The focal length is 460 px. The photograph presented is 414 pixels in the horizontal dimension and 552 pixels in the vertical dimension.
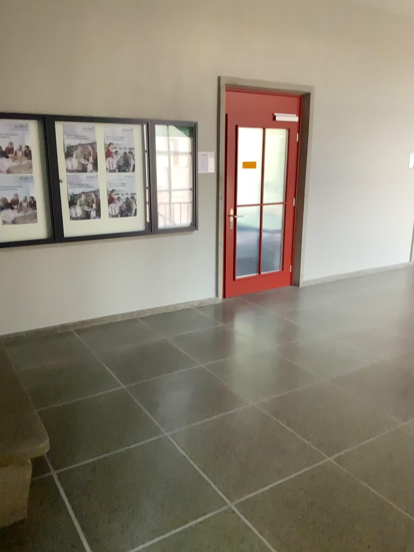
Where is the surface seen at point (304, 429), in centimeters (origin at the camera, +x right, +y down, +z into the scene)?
(60, 98, 281)

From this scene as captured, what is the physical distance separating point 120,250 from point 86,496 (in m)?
2.76

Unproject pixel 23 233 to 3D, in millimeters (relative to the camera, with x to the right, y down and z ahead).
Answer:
(-1625, -330, 4078)

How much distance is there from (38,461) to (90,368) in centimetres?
118

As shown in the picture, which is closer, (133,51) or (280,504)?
(280,504)

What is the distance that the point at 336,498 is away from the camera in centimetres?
225

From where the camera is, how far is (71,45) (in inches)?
157

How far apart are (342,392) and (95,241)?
2.66 m

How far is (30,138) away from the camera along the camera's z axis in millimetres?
3951

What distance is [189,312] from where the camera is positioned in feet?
16.2

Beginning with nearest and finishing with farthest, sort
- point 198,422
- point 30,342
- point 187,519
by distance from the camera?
point 187,519, point 198,422, point 30,342

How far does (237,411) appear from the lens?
9.83ft

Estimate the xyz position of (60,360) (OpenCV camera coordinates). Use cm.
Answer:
(-119, 74, 375)

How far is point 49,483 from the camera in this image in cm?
234

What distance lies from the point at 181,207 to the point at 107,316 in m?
1.39

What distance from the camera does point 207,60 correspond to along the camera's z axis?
15.3 feet

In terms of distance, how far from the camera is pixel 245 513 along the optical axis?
216 cm

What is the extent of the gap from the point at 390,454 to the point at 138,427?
4.86 ft

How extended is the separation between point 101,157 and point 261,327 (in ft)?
7.36

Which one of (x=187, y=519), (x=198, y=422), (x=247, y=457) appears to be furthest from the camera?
(x=198, y=422)

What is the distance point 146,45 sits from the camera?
171 inches

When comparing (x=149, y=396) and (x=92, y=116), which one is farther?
(x=92, y=116)

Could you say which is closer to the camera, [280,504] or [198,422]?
[280,504]
